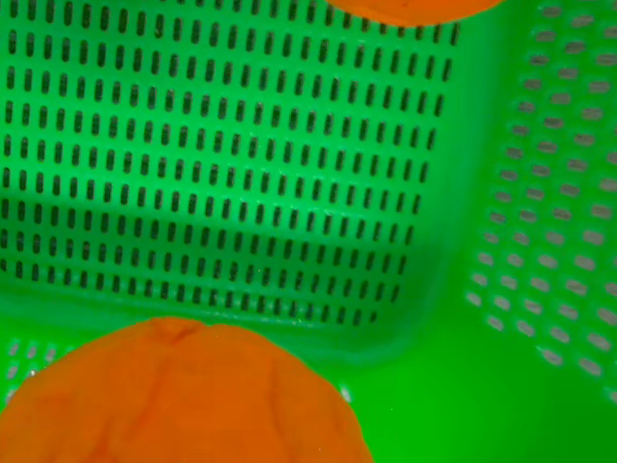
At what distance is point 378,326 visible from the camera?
235mm

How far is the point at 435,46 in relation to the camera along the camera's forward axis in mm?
216

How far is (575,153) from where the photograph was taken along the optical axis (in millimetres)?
196

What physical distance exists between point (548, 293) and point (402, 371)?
60 mm

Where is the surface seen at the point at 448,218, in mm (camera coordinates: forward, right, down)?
(231, 50, -4)

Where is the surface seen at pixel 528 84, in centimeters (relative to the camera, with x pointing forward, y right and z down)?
(21.5, 7.1, -4.7)

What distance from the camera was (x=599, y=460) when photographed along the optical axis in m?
0.172

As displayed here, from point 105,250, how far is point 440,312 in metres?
0.134

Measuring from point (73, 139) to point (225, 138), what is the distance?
0.187 feet

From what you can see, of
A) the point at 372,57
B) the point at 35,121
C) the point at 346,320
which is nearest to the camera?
the point at 35,121

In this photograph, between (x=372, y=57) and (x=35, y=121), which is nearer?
(x=35, y=121)

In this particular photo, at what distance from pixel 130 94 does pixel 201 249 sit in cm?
6.1

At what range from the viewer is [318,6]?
202mm

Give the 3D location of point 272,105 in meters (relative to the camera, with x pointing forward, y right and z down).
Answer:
(0.205, -0.015, -0.043)

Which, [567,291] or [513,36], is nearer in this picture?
[567,291]

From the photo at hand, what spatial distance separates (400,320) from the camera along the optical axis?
23.6cm

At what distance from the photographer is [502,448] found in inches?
7.58

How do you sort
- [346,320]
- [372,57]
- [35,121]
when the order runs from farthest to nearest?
[346,320], [372,57], [35,121]

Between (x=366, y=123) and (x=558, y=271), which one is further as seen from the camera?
(x=366, y=123)

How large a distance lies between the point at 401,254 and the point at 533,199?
0.157 feet

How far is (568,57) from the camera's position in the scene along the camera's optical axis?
0.202 meters

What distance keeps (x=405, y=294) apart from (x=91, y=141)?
13.6 cm

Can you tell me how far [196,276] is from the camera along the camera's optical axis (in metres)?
0.213
